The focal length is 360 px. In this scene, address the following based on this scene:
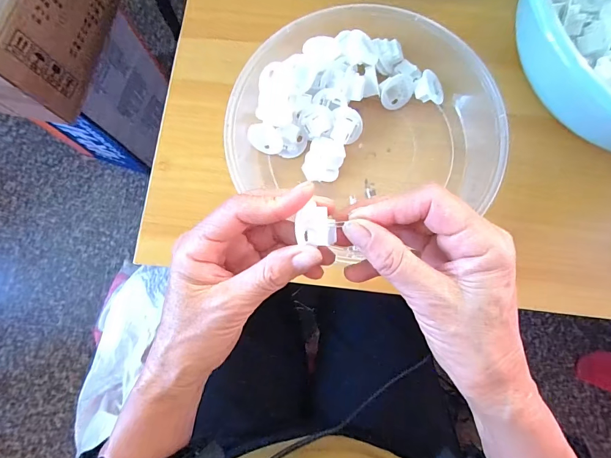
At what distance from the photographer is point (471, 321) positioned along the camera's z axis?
17.8cm

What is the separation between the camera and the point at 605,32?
27.5cm

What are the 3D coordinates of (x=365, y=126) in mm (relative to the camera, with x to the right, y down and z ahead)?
(57, -97, 338)

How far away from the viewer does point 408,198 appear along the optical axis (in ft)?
0.626

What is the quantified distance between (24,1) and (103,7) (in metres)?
0.130

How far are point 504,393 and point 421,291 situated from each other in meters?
0.068

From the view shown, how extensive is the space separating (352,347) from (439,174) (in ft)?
0.754

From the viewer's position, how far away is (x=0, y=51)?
1.424 feet

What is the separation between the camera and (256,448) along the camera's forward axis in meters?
0.392

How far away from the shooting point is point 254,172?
0.331 meters

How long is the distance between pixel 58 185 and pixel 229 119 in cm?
79.0

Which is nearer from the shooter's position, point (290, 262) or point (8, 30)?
point (290, 262)

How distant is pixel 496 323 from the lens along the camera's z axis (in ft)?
0.582

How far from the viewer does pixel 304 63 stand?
316mm

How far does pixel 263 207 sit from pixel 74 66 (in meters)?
0.509

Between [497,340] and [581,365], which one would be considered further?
[581,365]

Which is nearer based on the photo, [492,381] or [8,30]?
[492,381]

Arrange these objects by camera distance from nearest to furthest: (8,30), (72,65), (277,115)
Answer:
(277,115)
(8,30)
(72,65)

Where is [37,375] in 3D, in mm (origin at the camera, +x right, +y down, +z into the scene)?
(-588, 322, 814)

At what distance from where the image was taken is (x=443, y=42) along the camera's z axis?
0.311 metres

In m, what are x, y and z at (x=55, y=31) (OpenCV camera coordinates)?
(-0.332, -0.264, 0.489)

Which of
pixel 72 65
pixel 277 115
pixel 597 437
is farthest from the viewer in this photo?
pixel 597 437

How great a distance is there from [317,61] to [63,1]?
0.408 m
